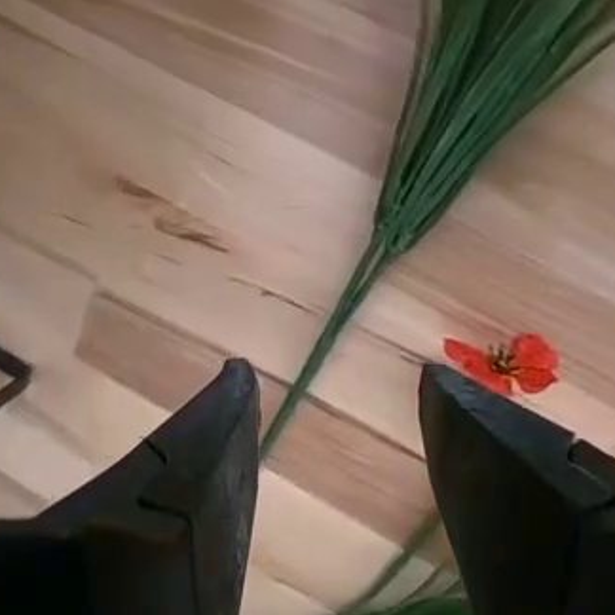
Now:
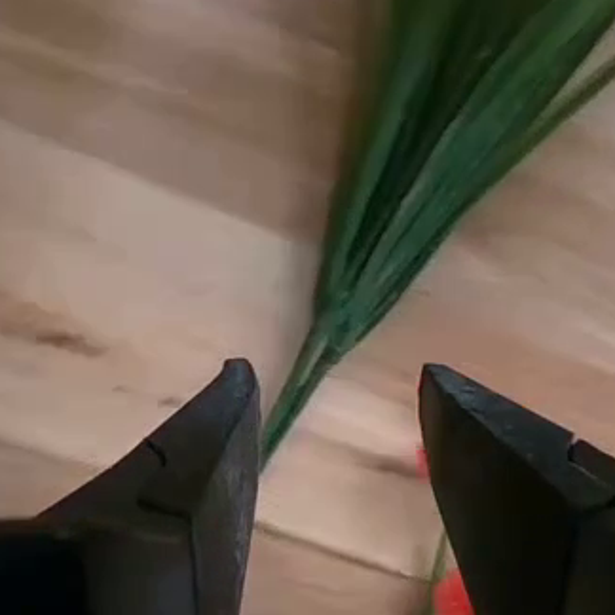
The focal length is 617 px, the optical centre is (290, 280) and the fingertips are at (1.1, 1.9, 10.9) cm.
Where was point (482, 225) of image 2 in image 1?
[508, 171]
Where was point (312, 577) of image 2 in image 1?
[360, 457]
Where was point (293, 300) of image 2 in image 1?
[361, 219]
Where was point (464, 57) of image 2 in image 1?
[490, 36]
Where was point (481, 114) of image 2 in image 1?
[499, 75]
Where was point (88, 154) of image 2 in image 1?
[233, 104]
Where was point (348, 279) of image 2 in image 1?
[402, 203]
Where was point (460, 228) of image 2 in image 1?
[484, 168]
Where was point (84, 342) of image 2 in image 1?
[215, 241]
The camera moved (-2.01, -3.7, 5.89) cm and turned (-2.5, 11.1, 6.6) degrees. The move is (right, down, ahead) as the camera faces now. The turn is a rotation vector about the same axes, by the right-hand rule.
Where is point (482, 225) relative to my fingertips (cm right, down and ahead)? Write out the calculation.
In image 1: (508, 171)
Lens distortion: small
Corrected for the turn = (508, 171) rotated by (2.5, -11.1, -6.6) degrees = (368, 132)
Shift in x = 368 - 482 = -114 px
Pixels from centre = 368 - 290 = 78 px
Depth = (focal length * move right - pixels from centre * move ahead) / shift = (617 * (-2.01) - 78 * 5.89) / (-114) = (-1240.17 - 459.42) / (-114) = -1699.59 / (-114) = 14.9 cm
Right of the camera = (x - centre x) * depth / focal length = (482 - 290) * 14.9 / 617 = 4.6 cm
Down from the camera = (y - centre y) * depth / focal length = (225 - 280) * 14.9 / 617 = -1.3 cm
Offset = (right, down, depth) - fingertips = (4.6, -1.3, 14.9) - (1.1, 1.9, 10.9) = (3.5, -3.2, 4.0) cm
Between the fingers? no
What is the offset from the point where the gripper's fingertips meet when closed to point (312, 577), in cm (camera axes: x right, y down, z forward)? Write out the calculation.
In image 1: (360, 457)
Lens distortion: small
Corrected for the turn = (360, 457) rotated by (2.5, -11.1, -6.6) degrees = (258, 425)
Shift in y = 425 - 577 = -152 px
Pixels from centre = 425 - 280 = 145 px
Depth = (focal length * move down - pixels from centre * move ahead) / shift = (617 * (-3.7) - 145 * 5.89) / (-152) = (-2282.9 - 854.05) / (-152) = -3136.95 / (-152) = 20.6 cm
Right of the camera = (x - centre x) * depth / focal length = (312 - 290) * 20.6 / 617 = 0.7 cm
Down from the camera = (y - centre y) * depth / focal length = (577 - 280) * 20.6 / 617 = 9.9 cm
Offset = (right, down, depth) - fingertips = (0.7, 9.9, 20.6) - (1.1, 1.9, 10.9) = (-0.4, 8.0, 9.7) cm
Between the fingers? no
